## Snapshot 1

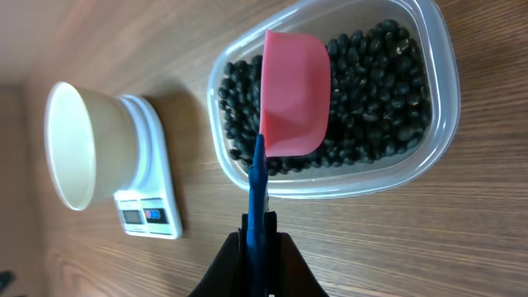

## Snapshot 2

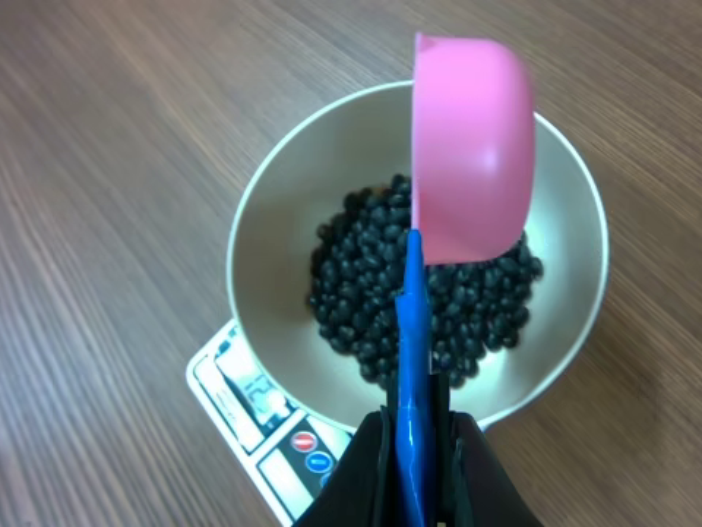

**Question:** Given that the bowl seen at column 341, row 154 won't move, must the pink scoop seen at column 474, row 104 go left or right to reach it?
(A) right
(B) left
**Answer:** B

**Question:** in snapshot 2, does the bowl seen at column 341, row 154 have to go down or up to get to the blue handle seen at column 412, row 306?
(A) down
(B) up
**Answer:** A

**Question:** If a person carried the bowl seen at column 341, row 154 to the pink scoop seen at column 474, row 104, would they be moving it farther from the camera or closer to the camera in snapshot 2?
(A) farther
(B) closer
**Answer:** B

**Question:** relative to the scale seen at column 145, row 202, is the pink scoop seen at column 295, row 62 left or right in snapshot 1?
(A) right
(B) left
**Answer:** A

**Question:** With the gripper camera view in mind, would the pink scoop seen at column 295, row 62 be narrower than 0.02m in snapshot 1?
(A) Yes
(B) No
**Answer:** B

